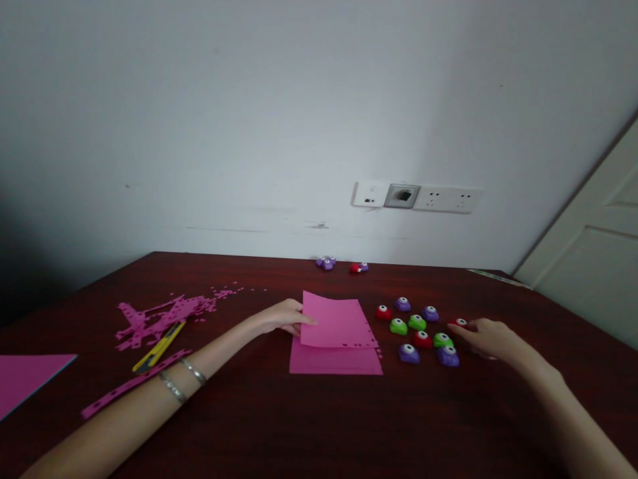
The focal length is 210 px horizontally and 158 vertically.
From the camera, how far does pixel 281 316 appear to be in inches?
14.01

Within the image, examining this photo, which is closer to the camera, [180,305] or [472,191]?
[180,305]

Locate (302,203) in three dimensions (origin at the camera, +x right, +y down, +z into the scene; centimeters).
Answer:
(-4.9, -14.7, 61.5)

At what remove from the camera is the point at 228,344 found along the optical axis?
11.85 inches

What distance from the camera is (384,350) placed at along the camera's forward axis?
38.3 centimetres

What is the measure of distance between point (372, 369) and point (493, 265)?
2.073ft

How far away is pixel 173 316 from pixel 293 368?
284mm

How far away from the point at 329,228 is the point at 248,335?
1.398 feet

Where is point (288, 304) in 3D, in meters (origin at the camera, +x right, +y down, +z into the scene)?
(-0.060, 0.169, 0.409)

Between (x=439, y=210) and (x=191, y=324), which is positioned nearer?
(x=191, y=324)

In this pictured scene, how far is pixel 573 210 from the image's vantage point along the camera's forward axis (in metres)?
0.572

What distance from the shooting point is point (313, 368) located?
1.112 feet

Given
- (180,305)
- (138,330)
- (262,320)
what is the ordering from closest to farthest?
(262,320) < (138,330) < (180,305)

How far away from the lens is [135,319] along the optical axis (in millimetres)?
417

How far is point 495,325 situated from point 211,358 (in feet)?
1.473

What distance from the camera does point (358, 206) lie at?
23.47 inches

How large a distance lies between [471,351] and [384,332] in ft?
0.504

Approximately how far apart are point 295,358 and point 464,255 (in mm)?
638

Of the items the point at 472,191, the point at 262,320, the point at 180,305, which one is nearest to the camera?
the point at 262,320

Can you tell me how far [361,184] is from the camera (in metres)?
0.562

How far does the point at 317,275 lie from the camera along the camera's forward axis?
0.631m

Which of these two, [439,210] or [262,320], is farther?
[439,210]

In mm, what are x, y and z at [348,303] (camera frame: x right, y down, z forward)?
(69, 196, 484)
